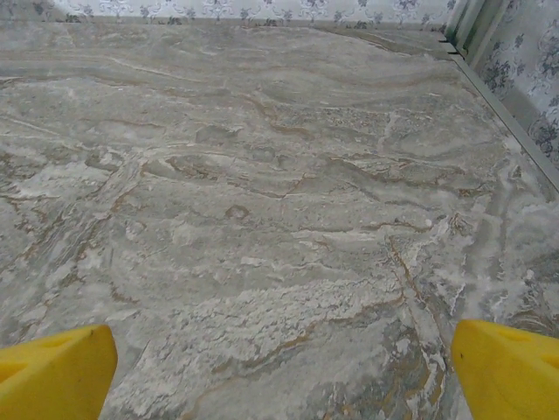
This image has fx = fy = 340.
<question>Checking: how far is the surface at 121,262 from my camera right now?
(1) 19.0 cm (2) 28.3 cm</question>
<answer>1</answer>
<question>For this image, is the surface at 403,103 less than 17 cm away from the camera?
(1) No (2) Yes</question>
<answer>1</answer>
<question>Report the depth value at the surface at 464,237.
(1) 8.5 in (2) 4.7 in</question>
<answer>1</answer>
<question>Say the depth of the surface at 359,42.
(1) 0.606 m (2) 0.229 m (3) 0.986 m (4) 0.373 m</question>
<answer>4</answer>
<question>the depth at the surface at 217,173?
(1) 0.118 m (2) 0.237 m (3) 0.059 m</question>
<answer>2</answer>
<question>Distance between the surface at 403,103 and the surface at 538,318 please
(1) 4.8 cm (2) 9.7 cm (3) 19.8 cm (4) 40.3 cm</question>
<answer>3</answer>
